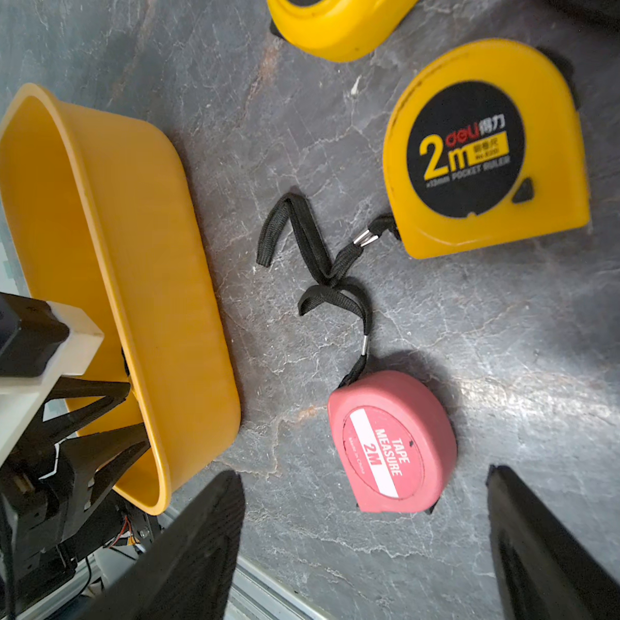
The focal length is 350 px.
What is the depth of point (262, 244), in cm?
19.4
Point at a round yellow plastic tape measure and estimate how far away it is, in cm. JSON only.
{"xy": [484, 158], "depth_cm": 10.0}
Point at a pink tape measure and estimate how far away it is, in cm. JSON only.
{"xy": [391, 427], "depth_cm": 15.2}
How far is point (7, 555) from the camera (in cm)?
19.1
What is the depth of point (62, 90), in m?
0.310
